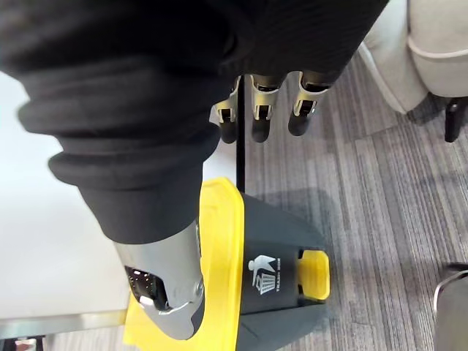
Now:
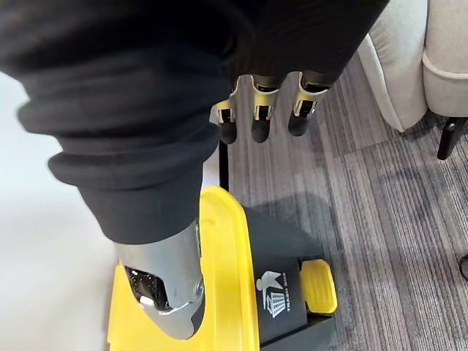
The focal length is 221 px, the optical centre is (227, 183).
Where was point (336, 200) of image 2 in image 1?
[345, 184]
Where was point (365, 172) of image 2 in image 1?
[375, 156]
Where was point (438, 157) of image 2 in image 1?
[446, 140]
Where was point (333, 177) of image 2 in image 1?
[343, 162]
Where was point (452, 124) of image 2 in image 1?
[454, 105]
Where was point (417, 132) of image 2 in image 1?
[427, 116]
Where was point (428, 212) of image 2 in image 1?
[433, 192]
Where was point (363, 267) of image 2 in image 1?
[368, 246]
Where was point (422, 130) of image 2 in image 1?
[431, 114]
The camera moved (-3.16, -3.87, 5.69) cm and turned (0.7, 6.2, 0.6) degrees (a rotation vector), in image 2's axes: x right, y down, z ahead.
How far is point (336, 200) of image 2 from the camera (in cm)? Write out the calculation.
Match in image 1: (345, 184)
Lens distortion: small
Corrected for the turn = (345, 184) rotated by (-0.7, -6.2, -0.6) degrees = (316, 186)
Parallax in x = 316 − 336 = -20 px
Pixels from centre = 316 − 227 = 89 px
Depth = (focal length × move right − pixels from centre × move ahead) / parallax = (221 × (-3.16) − 89 × 5.69) / (-20) = (-698.36 − 506.41) / (-20) = -1204.77 / (-20) = 60.2 cm
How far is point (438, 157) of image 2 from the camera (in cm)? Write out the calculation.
Match in image 1: (446, 140)
Lens distortion: small
Corrected for the turn = (446, 140) rotated by (-0.7, -6.2, -0.6) degrees = (402, 145)
Parallax in x = 402 − 438 = -36 px
Pixels from centre = 402 − 227 = 175 px
Depth = (focal length × move right − pixels from centre × move ahead) / parallax = (221 × (-3.16) − 175 × 5.69) / (-36) = (-698.36 − 995.75) / (-36) = -1694.11 / (-36) = 47.1 cm
